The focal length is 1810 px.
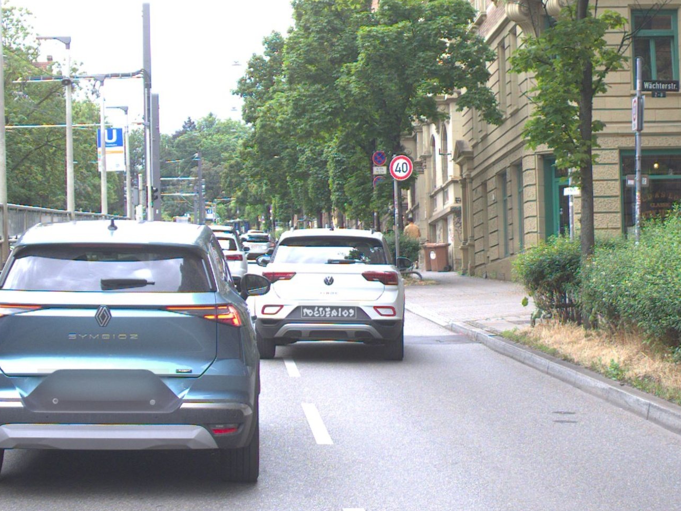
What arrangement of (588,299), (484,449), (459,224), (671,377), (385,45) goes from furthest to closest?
(459,224) → (385,45) → (588,299) → (671,377) → (484,449)

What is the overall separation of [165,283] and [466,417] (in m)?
5.71

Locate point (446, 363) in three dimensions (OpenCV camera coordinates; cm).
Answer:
(125, 126, 2122)

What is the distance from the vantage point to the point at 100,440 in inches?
374

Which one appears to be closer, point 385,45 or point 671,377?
point 671,377

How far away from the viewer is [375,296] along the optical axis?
66.8 ft

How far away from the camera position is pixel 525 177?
4641 centimetres

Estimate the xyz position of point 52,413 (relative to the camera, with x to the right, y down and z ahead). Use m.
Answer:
(-1.51, 0.83, 9.52)

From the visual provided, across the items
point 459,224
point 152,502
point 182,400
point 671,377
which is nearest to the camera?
point 182,400

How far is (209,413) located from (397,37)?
33.4 m

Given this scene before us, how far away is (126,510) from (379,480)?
1965 millimetres

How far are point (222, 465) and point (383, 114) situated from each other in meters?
37.1

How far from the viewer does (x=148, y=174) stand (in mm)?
50637

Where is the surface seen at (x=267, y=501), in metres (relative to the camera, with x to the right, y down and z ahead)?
(-0.41, 1.38, 10.27)

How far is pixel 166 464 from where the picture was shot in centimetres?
960

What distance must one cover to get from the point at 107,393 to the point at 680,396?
6.73 m

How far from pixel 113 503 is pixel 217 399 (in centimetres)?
97

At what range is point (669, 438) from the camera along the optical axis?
13642 millimetres

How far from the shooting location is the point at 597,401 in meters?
16.7

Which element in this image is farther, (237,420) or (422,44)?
(422,44)

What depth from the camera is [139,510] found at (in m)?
9.87

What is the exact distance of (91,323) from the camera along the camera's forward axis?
31.2 feet

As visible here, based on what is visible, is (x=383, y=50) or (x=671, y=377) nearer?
(x=671, y=377)
